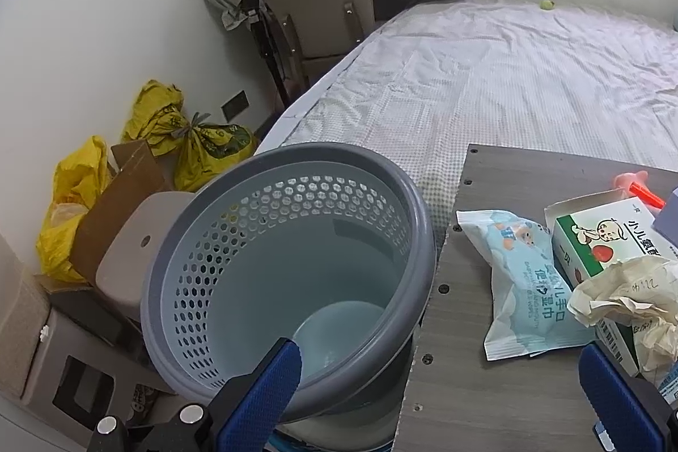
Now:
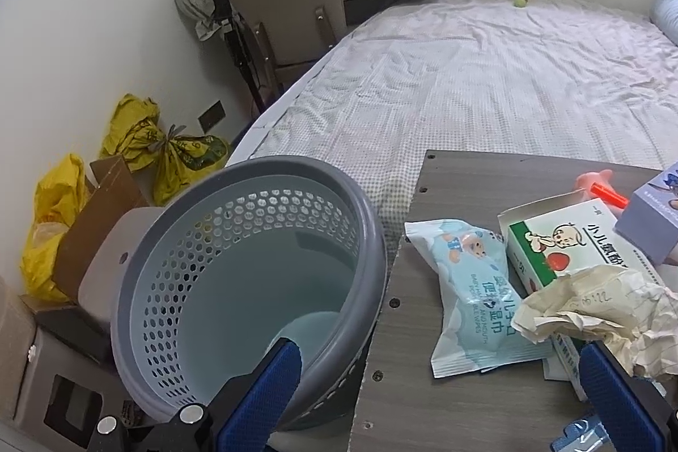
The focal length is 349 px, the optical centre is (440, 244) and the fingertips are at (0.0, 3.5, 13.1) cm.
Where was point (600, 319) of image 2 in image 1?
[648, 304]
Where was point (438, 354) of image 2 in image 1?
[491, 337]
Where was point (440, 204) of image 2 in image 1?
[485, 196]
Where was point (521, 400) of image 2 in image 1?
[564, 384]
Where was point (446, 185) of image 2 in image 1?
[491, 179]
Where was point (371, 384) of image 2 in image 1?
[421, 367]
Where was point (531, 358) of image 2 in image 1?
[576, 343]
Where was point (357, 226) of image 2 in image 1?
[405, 213]
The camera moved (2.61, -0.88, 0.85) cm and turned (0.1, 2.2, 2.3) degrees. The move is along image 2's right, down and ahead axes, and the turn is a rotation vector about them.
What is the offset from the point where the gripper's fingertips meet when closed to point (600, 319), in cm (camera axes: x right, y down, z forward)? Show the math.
Same point in image 1: (648, 304)
Lens distortion: too large to triangulate
Estimated depth ≈ 14.9 cm
Right of the camera ≈ 7.5 cm
Down from the camera ≈ 3.5 cm
From the fingertips = (right, down, depth) − fingertips = (7.5, 3.5, 14.9) − (0.0, 3.5, 13.1) = (7.5, 0.0, 1.8) cm
Would the fingertips close on that exact spot? no
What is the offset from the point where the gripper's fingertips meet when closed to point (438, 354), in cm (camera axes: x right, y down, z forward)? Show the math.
Same point in image 1: (491, 337)
Lens distortion: small
With the camera's turn undone = (491, 337) rotated by (-0.1, -2.2, -2.3) degrees = (481, 335)
Parallax in x = 481 − 438 = 43 px
Pixels from centre = 481 − 440 = 41 px
Depth = (focal length × move right − pixels from centre × move ahead) / parallax = (349 × 2.61 − 41 × 0.85) / 43 = (910.89 − 34.85) / 43 = 876.04 / 43 = 20.4 cm
Right of the camera ≈ -0.1 cm
Down from the camera ≈ 6.6 cm
From the fingertips = (right, down, depth) − fingertips = (-0.1, 6.6, 20.4) − (0.0, 3.5, 13.1) = (-0.1, 3.1, 7.3) cm
Would the fingertips close on that exact spot? no
